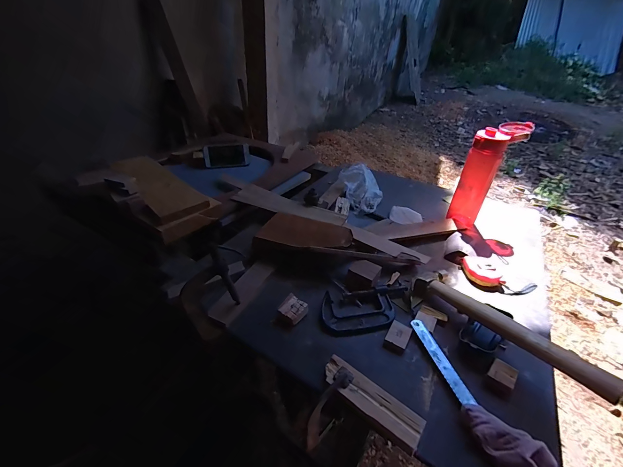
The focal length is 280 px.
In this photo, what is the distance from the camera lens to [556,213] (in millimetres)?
2193

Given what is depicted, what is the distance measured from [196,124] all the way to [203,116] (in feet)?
0.17

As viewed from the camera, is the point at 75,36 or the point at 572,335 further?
the point at 572,335

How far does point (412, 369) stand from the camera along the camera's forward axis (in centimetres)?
42.1

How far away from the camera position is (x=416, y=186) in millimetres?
896

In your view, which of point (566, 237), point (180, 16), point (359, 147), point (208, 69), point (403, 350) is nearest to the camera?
point (403, 350)

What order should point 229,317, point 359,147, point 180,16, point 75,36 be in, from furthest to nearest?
point 359,147 > point 180,16 > point 75,36 > point 229,317

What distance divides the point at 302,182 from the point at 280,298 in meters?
0.51

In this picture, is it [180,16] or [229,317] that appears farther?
[180,16]

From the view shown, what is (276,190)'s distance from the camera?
0.89 m

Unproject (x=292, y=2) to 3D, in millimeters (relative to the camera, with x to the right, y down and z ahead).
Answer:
(-110, -1329, 1595)

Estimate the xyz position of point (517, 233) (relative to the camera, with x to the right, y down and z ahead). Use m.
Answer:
(0.526, 0.001, 0.705)

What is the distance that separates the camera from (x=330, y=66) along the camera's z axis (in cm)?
226.4

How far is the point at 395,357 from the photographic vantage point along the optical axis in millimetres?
436

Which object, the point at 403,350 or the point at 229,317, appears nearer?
the point at 403,350

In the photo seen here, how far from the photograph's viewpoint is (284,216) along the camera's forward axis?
64.2 centimetres

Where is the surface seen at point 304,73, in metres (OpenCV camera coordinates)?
(-0.052, -1.140, 1.968)

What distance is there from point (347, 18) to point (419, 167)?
1.38 meters

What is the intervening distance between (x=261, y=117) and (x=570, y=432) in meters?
1.84

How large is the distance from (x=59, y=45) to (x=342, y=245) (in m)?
0.67

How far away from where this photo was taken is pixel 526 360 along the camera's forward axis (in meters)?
0.43

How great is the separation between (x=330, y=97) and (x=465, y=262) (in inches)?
89.58

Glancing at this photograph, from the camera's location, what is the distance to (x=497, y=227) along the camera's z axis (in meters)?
0.74
